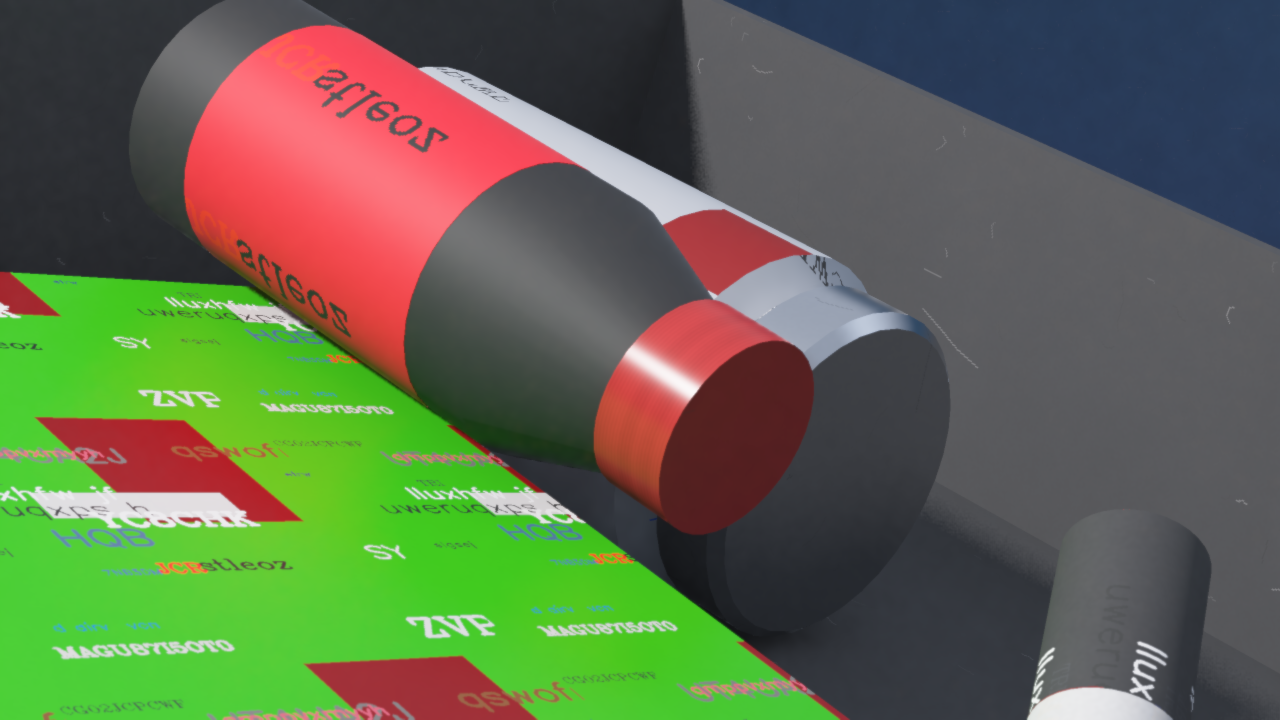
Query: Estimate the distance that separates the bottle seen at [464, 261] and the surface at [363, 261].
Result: Measured in 3D, the distance from the bottle seen at [464, 261] to the surface at [363, 261] is 1.9 cm.
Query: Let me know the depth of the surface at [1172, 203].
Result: The camera's distance to the surface at [1172, 203] comes out to 53.0 cm.
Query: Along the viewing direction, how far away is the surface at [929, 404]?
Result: The surface at [929, 404] sits 44.9 cm from the camera.
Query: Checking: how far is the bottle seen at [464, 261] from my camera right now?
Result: The camera's distance to the bottle seen at [464, 261] comes out to 38.3 cm.
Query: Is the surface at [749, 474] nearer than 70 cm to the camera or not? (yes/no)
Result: Yes
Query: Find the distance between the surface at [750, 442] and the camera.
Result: The surface at [750, 442] sits 37.9 cm from the camera.
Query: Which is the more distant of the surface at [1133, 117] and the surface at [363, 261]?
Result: Between the surface at [1133, 117] and the surface at [363, 261], the object deeper in the scene is the surface at [1133, 117].
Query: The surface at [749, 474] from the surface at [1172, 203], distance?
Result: Straight-line distance, the surface at [749, 474] to the surface at [1172, 203]: 17.8 cm.
